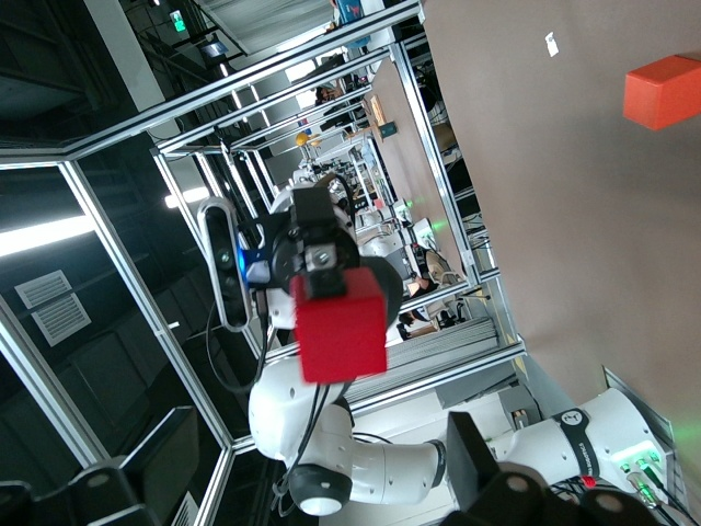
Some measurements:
please estimate depth for the spot at pixel (460, 145)
(Unit: mm) Roughly is fine. Reply in plain English. From the look of it, the spot at pixel (460, 145) is 1355 mm from the camera.
What is the true 3D distance from the spot at pixel (79, 438) to the spot at pixel (460, 145) in mm? Roughly is fine. Reply in plain English. The spot at pixel (460, 145) lies at a distance from the spot at pixel (79, 438) of about 1297 mm.
What depth would a depth sensor at the camera report for the spot at pixel (255, 411) in mm? Roughly is fine. Reply in plain English. In this image, the depth of the spot at pixel (255, 411) is roughly 533 mm.
Please estimate how far the spot at pixel (553, 306) lies from the spot at pixel (231, 293). (Unit: mm) Roughly is fine. Reply in plain English. The spot at pixel (231, 293) lies at a distance from the spot at pixel (553, 306) of about 971 mm.
is the spot at pixel (553, 306) closer than 2000 mm to the camera
Return a boolean. true
Find the depth of the spot at pixel (552, 467). (Unit: mm) Roughly is fine. Reply in plain English. The depth of the spot at pixel (552, 467) is 768 mm.
Please determine how far apart the spot at pixel (552, 467) and the spot at pixel (526, 293) are. (Unit: mm) Roughly is fine. Reply in plain English. The distance separating the spot at pixel (552, 467) and the spot at pixel (526, 293) is roughly 591 mm.
Pick the nearer of the spot at pixel (231, 293) and the spot at pixel (79, 438). Reply in plain English. Of the spot at pixel (231, 293) and the spot at pixel (79, 438), the one in front from the camera's view is the spot at pixel (231, 293).
